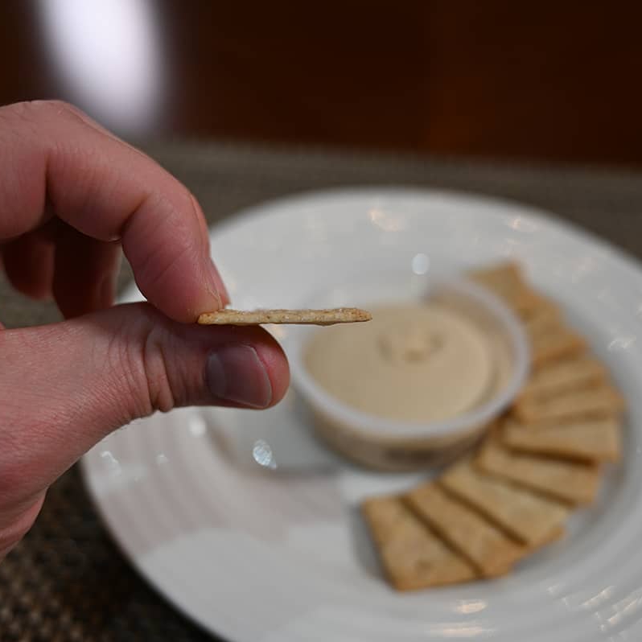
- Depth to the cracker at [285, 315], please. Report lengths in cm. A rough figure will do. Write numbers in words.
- twenty-four centimetres
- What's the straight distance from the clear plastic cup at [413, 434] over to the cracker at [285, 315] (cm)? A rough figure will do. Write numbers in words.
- thirteen centimetres
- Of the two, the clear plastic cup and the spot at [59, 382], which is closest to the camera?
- the spot at [59, 382]
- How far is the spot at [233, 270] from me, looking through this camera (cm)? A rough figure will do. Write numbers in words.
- forty-two centimetres
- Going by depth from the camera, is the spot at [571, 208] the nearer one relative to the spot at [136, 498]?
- no
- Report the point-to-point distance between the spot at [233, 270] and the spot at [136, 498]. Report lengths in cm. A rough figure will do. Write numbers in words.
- thirteen centimetres
